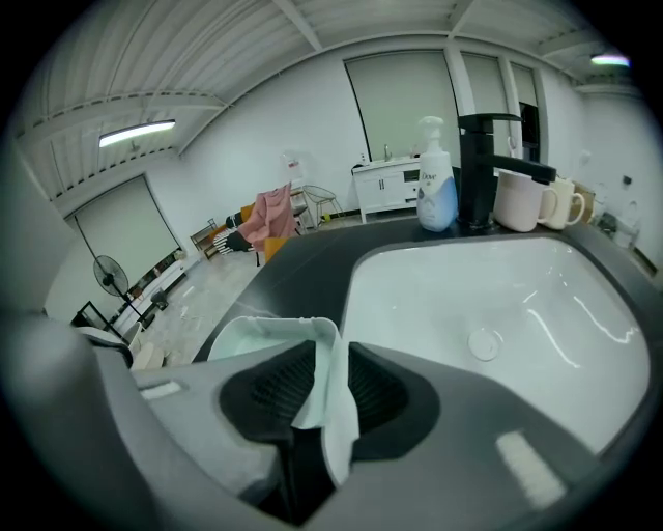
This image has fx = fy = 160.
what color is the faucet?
The faucet is black.
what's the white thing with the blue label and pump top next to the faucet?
a pump bottle
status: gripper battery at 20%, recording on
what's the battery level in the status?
20%
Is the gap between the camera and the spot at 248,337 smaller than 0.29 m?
Yes
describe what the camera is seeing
A gripper holds a pale plastic item beside a white sink set in a black counter, with a white-walled room, a standing fan and a draped chair behind it.
